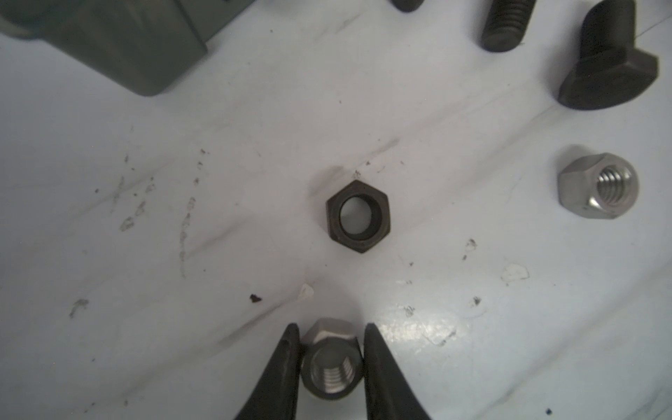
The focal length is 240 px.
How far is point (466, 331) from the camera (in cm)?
10.5
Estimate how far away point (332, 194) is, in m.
0.100
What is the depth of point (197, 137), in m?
0.096
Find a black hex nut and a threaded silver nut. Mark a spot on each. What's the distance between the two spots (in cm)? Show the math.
Black hex nut: at (362, 241), depth ≈ 8.7 cm
Threaded silver nut: at (598, 182), depth ≈ 10.2 cm
Offset across the image ≈ 10.6 cm
Depth offset = 10.2 - 8.7 = 1.5 cm
Straight-line distance = √(offset across the image² + depth offset²) = √(10.6² + 1.5²) = 10.7 cm
